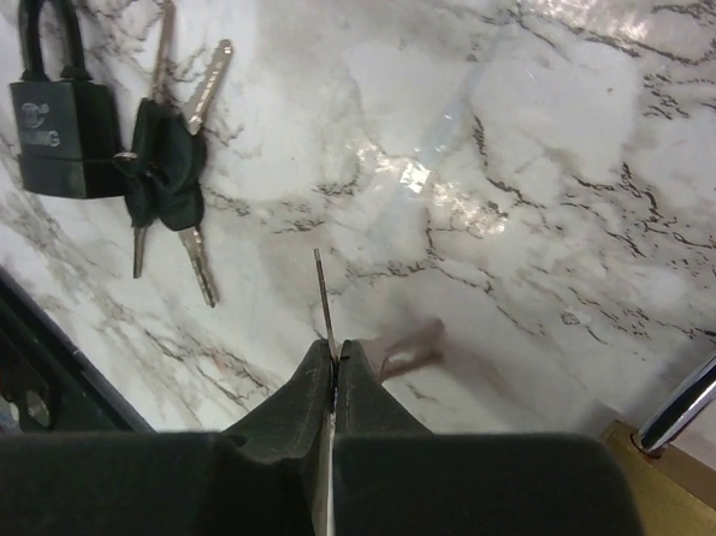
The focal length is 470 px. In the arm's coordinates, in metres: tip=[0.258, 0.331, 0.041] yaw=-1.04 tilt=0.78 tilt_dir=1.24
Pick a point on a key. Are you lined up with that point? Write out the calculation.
Key: at (193, 111)
Going straight down, the gripper lands at: (380, 326)
Error right in the image: about -0.080 m
Error up in the image: about 0.076 m
Image right, in the arm's axes = (cos(yaw), sin(yaw)) = (cos(-1.04), sin(-1.04)) = (0.506, -0.862)
Image up, in the arm's axes = (-sin(yaw), cos(yaw)) = (0.862, 0.506)
Move = error right * image right + error up * image up = -0.080 * (0.506, -0.862) + 0.076 * (0.862, 0.506) = (0.025, 0.107) m
New position = tip + move = (0.258, 0.331) + (0.025, 0.107) = (0.283, 0.438) m
Distance to move = sqrt(0.025^2 + 0.107^2) = 0.110 m
Lined up (within 0.02 m)? 0.110 >= 0.02, so no
